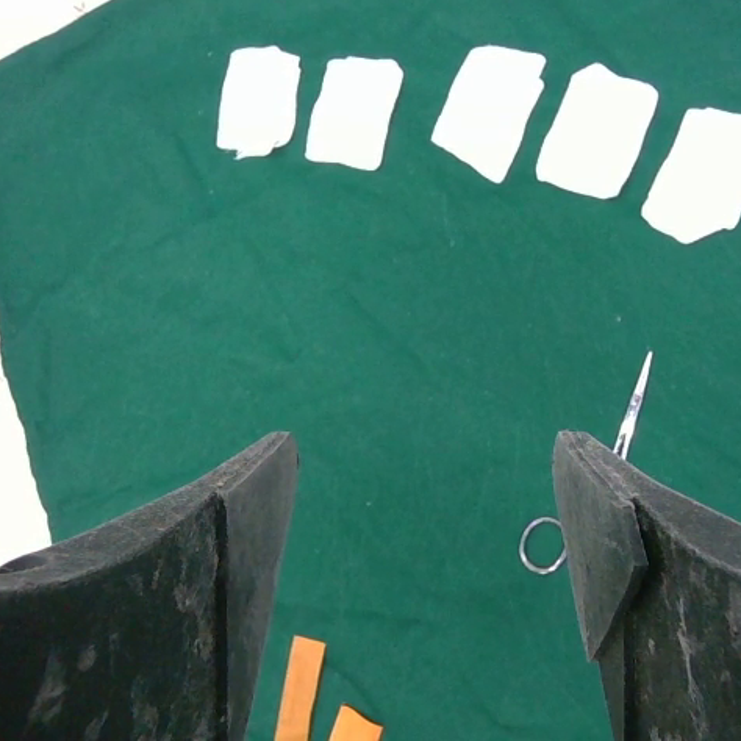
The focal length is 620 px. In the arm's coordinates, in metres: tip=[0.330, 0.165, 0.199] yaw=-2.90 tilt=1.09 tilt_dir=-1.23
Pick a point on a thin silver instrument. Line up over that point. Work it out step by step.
Thin silver instrument: at (627, 427)
Spot straight below the gripper: (500, 471)
Error right in the image ≈ 0.066 m
Error up in the image ≈ 0.021 m
Image right, in the arm's axes = (cos(yaw), sin(yaw)) = (cos(-2.90), sin(-2.90)) = (-0.971, -0.239)
Image up, in the arm's axes = (-sin(yaw), cos(yaw)) = (0.239, -0.971)
Move = error right × image right + error up × image up = 0.066 × (-0.971, -0.239) + 0.021 × (0.239, -0.971) = (-0.059, -0.036) m
Goal = tip + move = (0.330, 0.165) + (-0.059, -0.036) = (0.271, 0.129) m
Length of the move = √((-0.059)² + (-0.036)²) = 0.069 m
Lined up before moving (within 0.02 m)? 0.069 ≥ 0.02, so no
